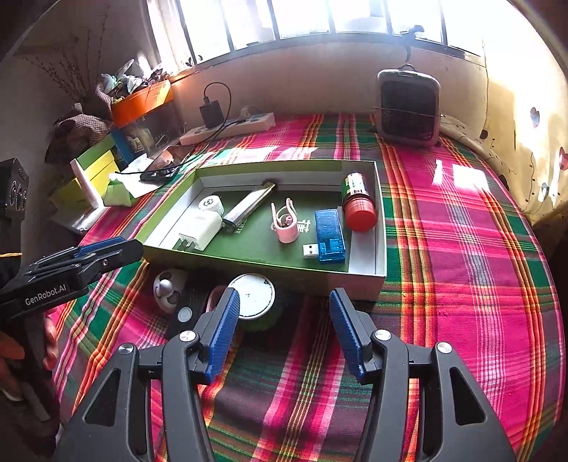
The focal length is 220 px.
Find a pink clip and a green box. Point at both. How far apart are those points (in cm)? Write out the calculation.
Pink clip: pixel (284, 225), depth ~ 20.6 cm
Green box: pixel (312, 183), depth ~ 25.5 cm
Offset across the image ~ 6.3 cm
Depth offset = 25.5 - 20.6 = 4.9 cm
Total distance = sqrt(offset across the image**2 + depth offset**2) = sqrt(6.3**2 + 4.9**2) = 8.0 cm
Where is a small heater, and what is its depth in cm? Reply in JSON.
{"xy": [407, 109], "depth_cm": 26.8}
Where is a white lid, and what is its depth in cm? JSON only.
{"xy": [255, 289], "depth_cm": 14.3}
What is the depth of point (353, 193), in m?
0.191
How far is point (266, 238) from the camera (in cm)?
21.5
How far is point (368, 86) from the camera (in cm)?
40.5
